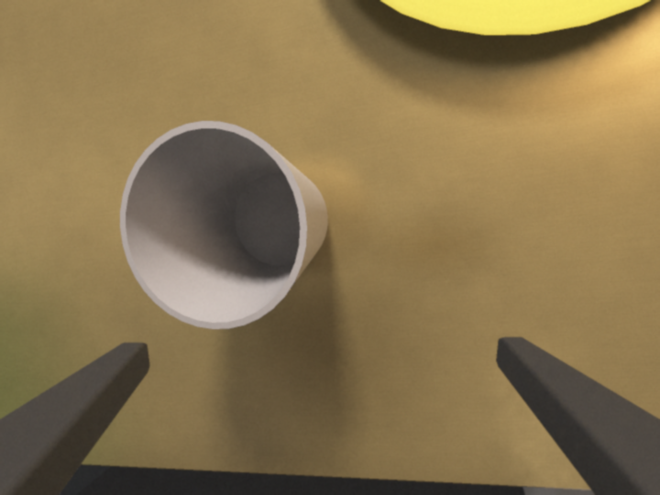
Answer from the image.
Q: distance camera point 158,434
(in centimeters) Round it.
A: 31 centimetres.
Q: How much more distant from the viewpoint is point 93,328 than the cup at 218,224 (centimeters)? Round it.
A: 6 centimetres.
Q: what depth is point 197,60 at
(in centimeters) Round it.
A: 27 centimetres.
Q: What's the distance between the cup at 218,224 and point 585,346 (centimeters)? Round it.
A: 22 centimetres.
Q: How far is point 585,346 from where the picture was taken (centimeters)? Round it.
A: 23 centimetres.
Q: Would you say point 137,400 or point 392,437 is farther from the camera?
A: Point 137,400.
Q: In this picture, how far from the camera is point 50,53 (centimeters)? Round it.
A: 29 centimetres.
